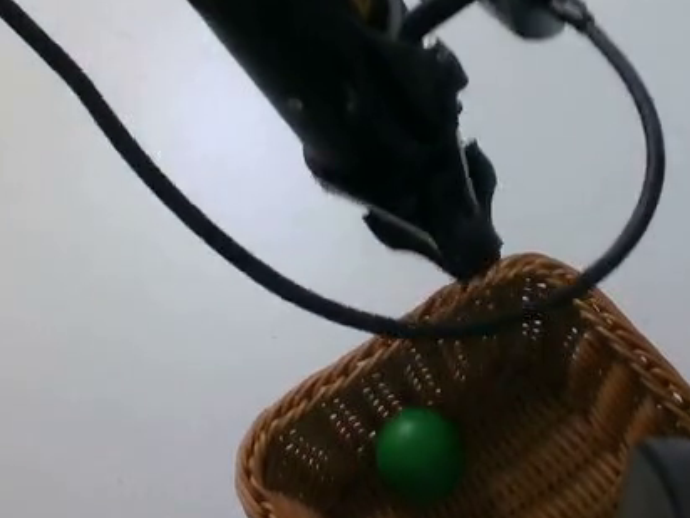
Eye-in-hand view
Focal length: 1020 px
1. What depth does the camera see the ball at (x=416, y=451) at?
I'd estimate 50.4 centimeters.
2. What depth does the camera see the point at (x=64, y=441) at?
I'd estimate 56.0 centimeters.
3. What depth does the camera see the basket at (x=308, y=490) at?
I'd estimate 50.8 centimeters.
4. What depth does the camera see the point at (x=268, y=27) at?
I'd estimate 31.5 centimeters.
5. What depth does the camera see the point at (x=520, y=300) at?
I'd estimate 51.5 centimeters.
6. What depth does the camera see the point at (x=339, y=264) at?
I'd estimate 58.9 centimeters.
